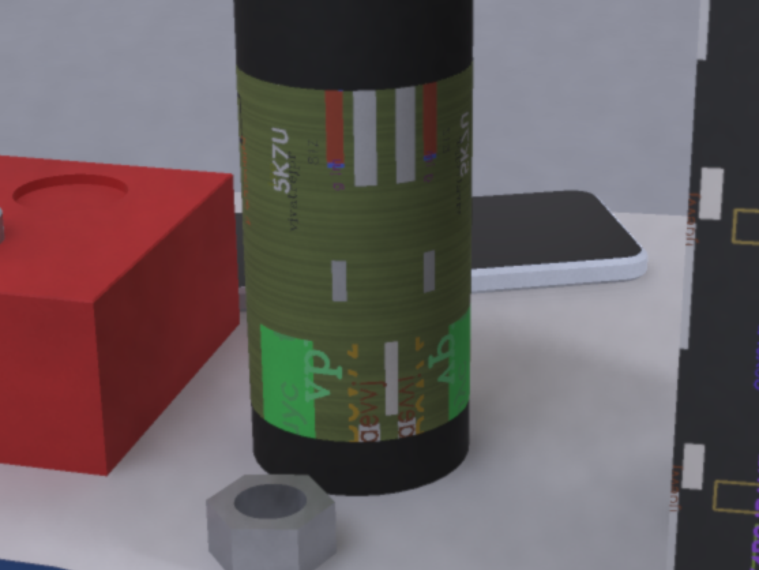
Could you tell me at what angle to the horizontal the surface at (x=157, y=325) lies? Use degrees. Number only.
90

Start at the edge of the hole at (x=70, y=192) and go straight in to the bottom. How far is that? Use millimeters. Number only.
3

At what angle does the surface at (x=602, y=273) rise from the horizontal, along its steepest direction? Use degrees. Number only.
90

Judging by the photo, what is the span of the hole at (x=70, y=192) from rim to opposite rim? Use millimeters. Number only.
32

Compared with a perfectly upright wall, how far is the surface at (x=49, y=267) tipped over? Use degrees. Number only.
90

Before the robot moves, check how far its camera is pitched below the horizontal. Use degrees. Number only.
22

